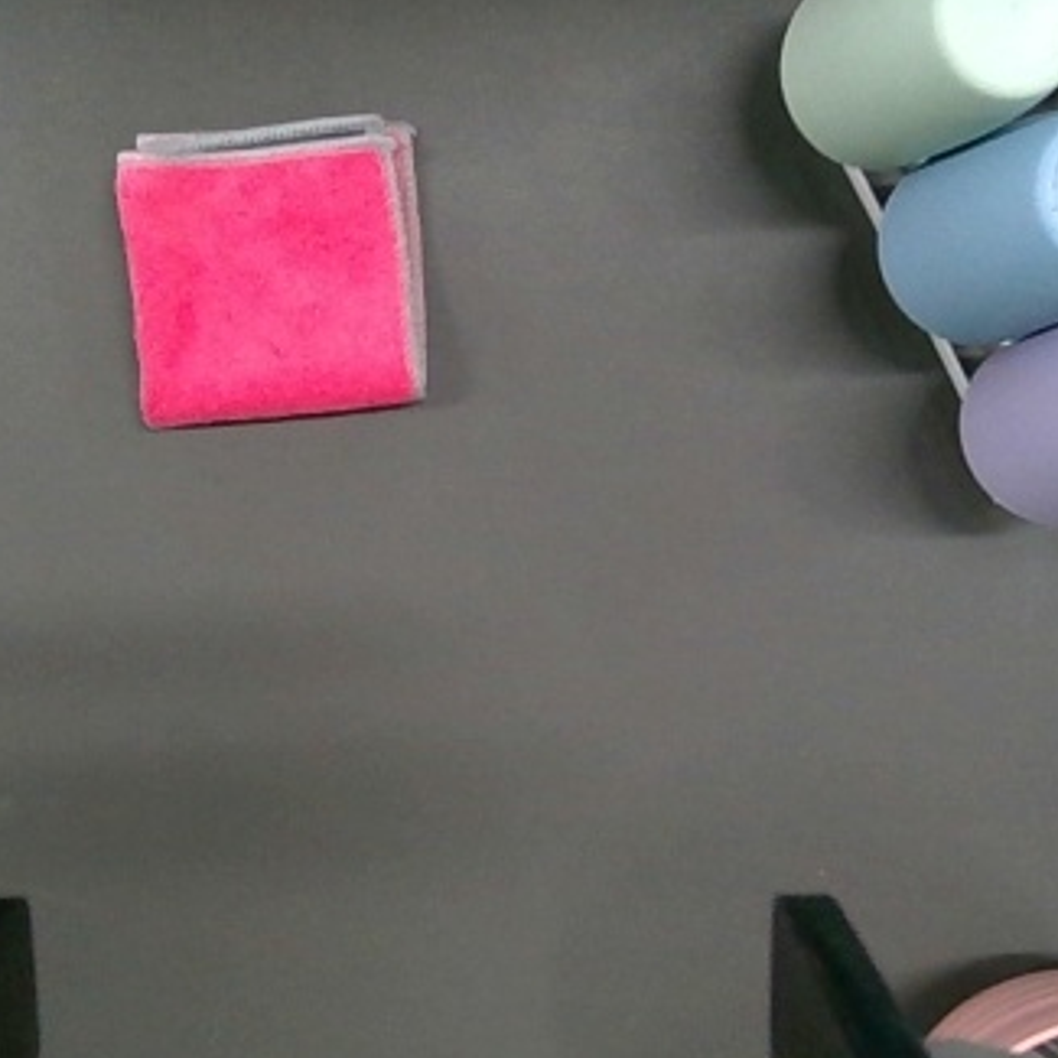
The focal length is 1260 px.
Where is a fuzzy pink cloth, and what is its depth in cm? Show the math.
Location: (275, 262)
Endpoints: (133, 285), (418, 258)
Span in the image = sqrt((418 - 133)^2 + (285 - 258)^2) = 286 px
True span: about 12.2 cm
Depth = focal length * true span / span in the image = 1260 * 12.2 / 286 = 53.7 cm
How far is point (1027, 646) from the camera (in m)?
0.573
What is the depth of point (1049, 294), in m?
0.418
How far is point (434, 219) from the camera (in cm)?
54.5
